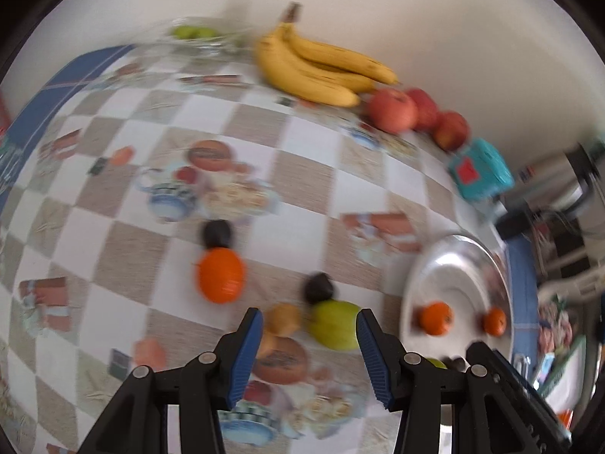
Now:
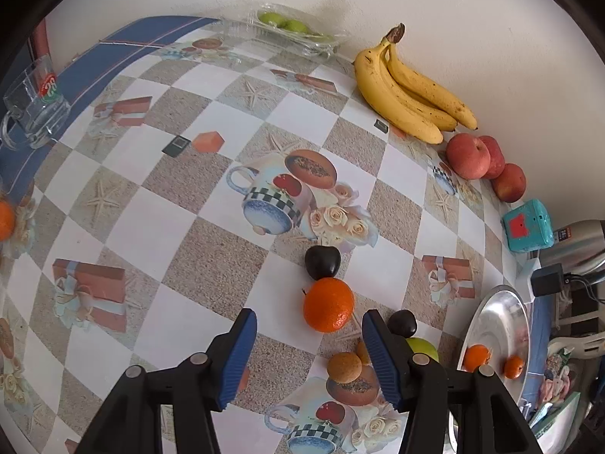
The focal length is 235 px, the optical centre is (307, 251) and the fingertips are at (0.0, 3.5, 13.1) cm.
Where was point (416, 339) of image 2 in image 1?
[333, 301]
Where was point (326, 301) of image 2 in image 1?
[212, 271]
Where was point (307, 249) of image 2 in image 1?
[204, 228]
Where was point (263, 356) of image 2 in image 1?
[175, 336]
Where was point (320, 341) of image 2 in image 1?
[228, 316]
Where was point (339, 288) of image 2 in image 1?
[222, 256]
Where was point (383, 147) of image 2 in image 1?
[286, 120]
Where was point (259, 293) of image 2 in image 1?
[165, 276]
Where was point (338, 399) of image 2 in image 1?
[261, 377]
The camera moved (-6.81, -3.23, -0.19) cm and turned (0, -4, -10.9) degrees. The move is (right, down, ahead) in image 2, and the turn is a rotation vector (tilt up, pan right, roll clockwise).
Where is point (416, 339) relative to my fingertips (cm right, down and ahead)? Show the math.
Match in image 1: (333, 301)
Lens distortion: too large to triangulate
Depth ≈ 17.3 cm
Right of the camera ≈ 9.2 cm
Down from the camera ≈ 7.4 cm
Offset = (right, down, depth) - fingertips = (9.2, 7.4, 17.3) - (0.0, 3.5, 13.1) = (9.2, 3.9, 4.2) cm
Between the fingers? no
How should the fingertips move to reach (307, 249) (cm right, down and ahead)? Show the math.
Match in image 1: (204, 228)
Lens distortion: too large to triangulate
Depth ≈ 18.0 cm
Right of the camera = (x - centre x) × depth / focal length = (307 - 307) × 18.0 / 235 = 0.0 cm
Down from the camera = (y - centre y) × depth / focal length = (249 - 251) × 18.0 / 235 = -0.2 cm
Offset = (right, down, depth) - fingertips = (0.0, -0.2, 18.0) - (0.0, 3.5, 13.1) = (0.0, -3.7, 4.9) cm
Between the fingers? no
